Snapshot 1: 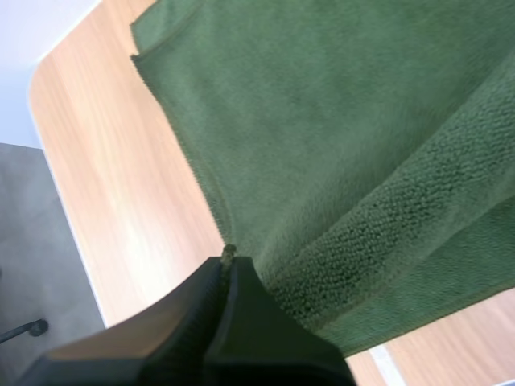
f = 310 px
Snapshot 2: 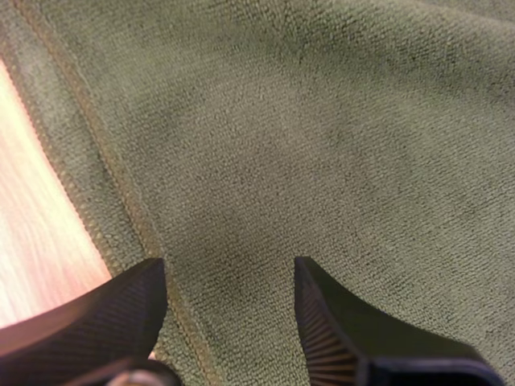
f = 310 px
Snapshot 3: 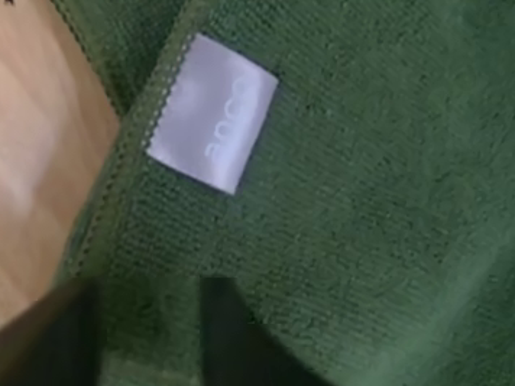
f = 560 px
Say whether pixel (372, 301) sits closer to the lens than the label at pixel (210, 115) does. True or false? false
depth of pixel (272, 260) around 15.4 centimetres
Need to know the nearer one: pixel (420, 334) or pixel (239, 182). pixel (239, 182)
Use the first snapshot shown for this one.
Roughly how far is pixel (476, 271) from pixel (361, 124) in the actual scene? around 12.2 centimetres
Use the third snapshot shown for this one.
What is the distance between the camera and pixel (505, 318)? around 21.2 centimetres
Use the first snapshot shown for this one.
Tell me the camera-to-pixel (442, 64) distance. around 20.7 centimetres
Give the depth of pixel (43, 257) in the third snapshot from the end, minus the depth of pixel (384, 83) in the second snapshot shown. 117.2 centimetres
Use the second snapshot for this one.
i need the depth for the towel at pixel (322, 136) around 15.5 centimetres
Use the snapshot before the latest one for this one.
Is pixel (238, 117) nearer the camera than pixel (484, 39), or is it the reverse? pixel (238, 117)
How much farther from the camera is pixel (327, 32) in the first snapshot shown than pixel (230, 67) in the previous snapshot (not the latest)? 9.1 centimetres
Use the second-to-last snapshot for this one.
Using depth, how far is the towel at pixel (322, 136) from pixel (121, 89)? around 9.5 centimetres
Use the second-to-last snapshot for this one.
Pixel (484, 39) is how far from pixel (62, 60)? around 21.5 centimetres
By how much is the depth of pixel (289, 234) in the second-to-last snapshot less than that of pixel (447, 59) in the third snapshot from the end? 5.8 centimetres
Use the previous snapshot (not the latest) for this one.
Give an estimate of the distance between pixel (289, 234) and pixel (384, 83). around 9.6 centimetres
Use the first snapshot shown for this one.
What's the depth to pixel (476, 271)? around 19.8 centimetres
